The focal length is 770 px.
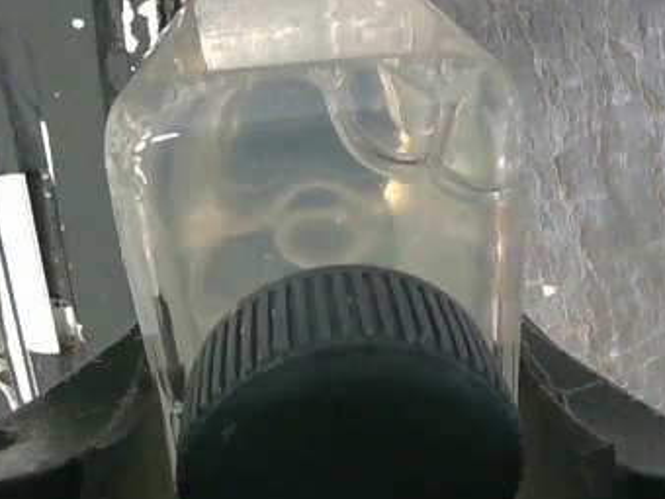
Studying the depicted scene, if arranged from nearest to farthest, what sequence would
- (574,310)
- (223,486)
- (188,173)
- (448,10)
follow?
(223,486)
(188,173)
(448,10)
(574,310)

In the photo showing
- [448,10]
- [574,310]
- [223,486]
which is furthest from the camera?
[574,310]

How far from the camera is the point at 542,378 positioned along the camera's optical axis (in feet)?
0.349

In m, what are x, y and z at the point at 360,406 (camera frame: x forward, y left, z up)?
(0.077, -0.003, -0.016)

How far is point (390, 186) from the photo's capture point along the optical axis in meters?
0.090

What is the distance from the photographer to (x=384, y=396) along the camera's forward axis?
7.6 cm

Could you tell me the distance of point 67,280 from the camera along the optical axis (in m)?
0.269

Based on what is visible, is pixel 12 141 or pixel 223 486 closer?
pixel 223 486

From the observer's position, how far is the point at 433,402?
3.04 inches

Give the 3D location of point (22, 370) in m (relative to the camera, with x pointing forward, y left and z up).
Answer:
(0.283, 0.113, -0.044)

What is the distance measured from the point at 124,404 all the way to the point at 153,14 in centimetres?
16.2

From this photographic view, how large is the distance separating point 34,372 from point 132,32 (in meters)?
0.133

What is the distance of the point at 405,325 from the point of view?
3.24 inches

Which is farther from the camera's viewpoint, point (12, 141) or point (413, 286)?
point (12, 141)

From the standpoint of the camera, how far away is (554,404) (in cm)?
9.9

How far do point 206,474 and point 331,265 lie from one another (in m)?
0.061

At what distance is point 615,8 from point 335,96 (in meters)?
0.176

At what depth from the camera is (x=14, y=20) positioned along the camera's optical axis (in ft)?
0.740

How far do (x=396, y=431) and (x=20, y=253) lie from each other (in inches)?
8.34

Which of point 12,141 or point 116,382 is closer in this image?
point 116,382

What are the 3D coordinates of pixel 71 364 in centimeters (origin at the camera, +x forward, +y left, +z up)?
(28.5, 9.5, -4.2)

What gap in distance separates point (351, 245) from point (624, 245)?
0.663ft

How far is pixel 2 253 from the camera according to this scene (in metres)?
0.261
